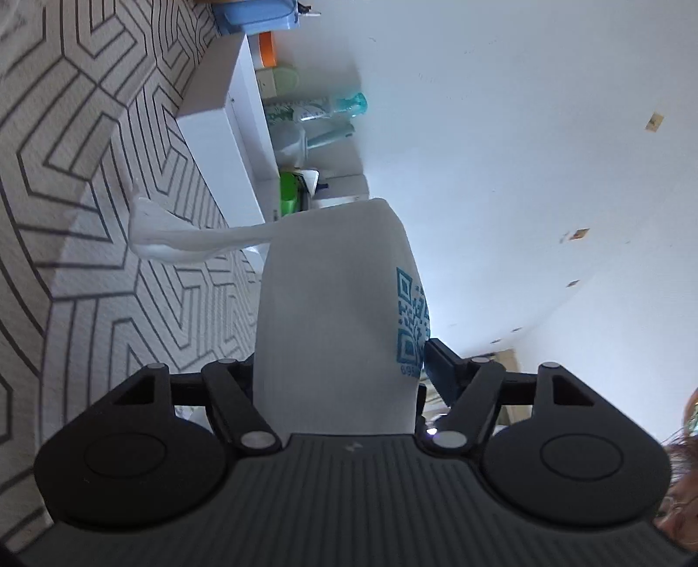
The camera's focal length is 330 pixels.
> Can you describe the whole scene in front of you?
My black gripper is at the bottom of the view, with a white object bearing a blue QR code between its fingers. To the left is a light surface patterned with dark geometric lines, with a white box or shelf and several containers beyond it. A plain pale wall fills much of the right side.
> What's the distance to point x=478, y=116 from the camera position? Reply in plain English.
Looks like 643 millimeters.
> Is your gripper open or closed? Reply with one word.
Open
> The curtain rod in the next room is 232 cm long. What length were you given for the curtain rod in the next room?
The curtain rod in the next room is 232 cm long.
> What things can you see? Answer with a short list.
White object with QR code, patterned surface, white box or shelf, containers, pale wall
